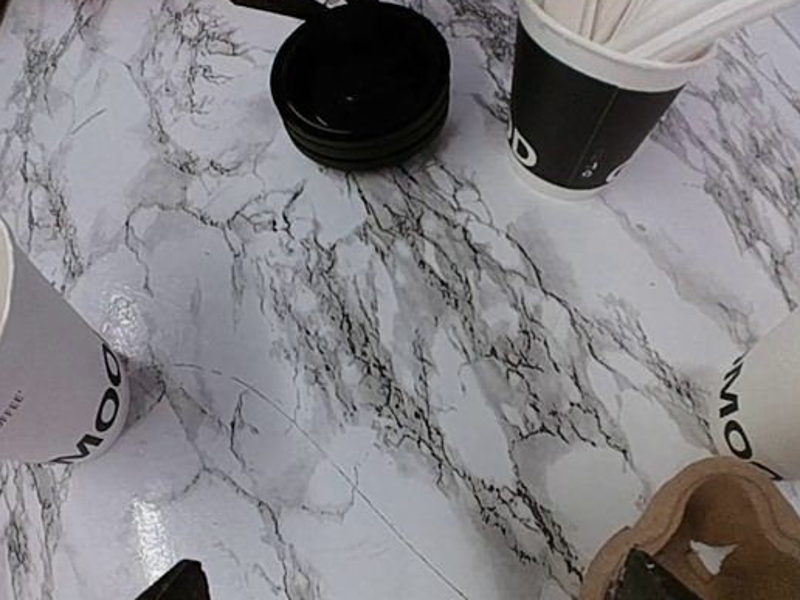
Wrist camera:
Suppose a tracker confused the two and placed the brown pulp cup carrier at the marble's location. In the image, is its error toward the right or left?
left
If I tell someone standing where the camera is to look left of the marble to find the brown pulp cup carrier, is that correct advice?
no
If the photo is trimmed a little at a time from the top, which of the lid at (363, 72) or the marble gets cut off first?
the lid
